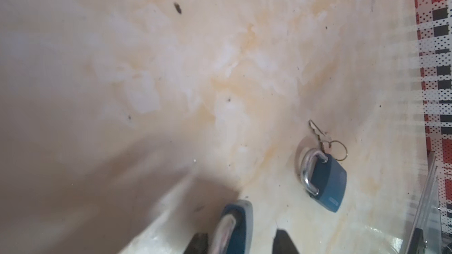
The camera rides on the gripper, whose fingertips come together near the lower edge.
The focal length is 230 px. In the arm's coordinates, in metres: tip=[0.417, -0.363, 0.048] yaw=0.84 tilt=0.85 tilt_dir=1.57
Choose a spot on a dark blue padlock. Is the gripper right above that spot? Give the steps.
Dark blue padlock: pixel (322, 175)
Spot straight below the gripper: (196, 222)
Error right in the picture ≈ 0.112 m
Error up in the picture ≈ 0.009 m
Picture right, in the arm's axes = (cos(yaw), sin(yaw)) = (cos(0.84), sin(0.84)) = (0.667, 0.745)
Picture up, in the arm's axes = (-sin(yaw), cos(yaw)) = (-0.745, 0.667)
Move = error right × picture right + error up × picture up = 0.112 × (0.667, 0.745) + 0.009 × (-0.745, 0.667) = (0.068, 0.089) m
Goal = tip + move = (0.417, -0.363) + (0.068, 0.089) = (0.485, -0.274) m
Distance to move = √(0.068² + 0.089²) = 0.112 m
Lined up (within 0.02 m)? 0.112 ≥ 0.02, so no
